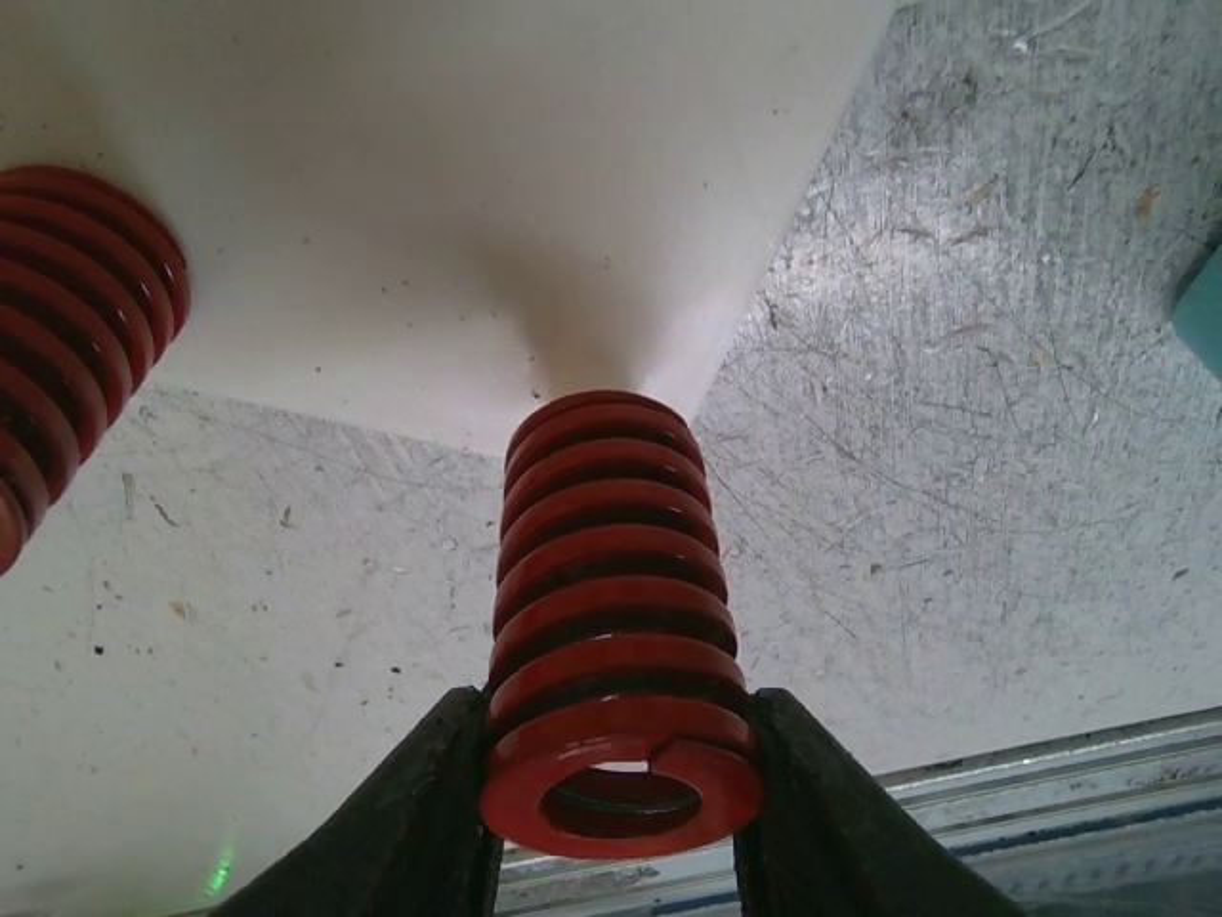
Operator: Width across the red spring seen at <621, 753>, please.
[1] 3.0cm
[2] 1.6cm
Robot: [1]
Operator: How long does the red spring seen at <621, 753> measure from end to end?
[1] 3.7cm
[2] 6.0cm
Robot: [2]
